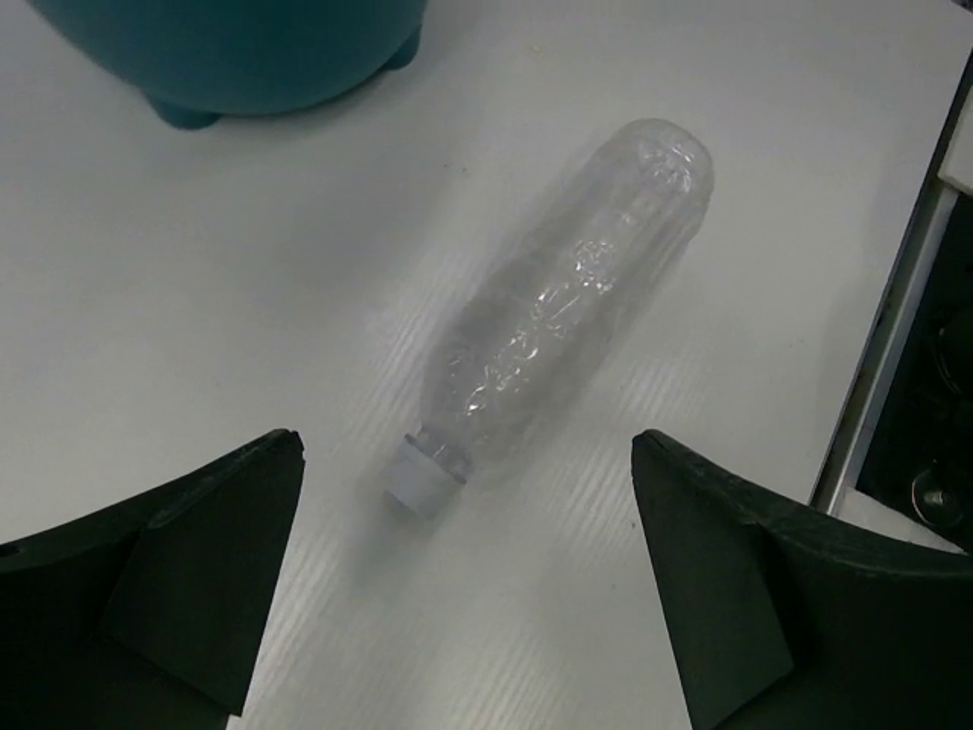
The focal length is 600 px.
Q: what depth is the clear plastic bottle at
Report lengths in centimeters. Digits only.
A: 23.8
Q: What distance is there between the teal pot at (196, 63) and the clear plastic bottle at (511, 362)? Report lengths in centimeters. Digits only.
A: 18.3
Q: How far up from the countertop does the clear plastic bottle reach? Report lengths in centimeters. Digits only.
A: 6.2
